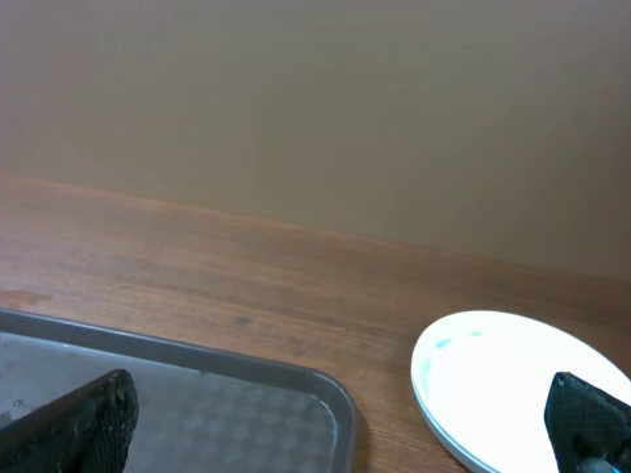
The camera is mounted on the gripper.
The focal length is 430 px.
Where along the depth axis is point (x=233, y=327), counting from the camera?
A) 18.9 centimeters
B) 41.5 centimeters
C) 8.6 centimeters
B
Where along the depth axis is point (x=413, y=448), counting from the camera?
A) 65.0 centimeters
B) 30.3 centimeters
B
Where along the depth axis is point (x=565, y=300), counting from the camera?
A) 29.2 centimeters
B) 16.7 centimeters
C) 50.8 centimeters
C
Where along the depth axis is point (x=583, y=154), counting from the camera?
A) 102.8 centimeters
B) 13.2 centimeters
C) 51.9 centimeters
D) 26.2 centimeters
C
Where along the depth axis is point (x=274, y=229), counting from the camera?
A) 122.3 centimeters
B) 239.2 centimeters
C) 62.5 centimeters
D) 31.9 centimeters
C
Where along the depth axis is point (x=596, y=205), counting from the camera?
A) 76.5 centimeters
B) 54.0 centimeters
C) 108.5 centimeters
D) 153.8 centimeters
B
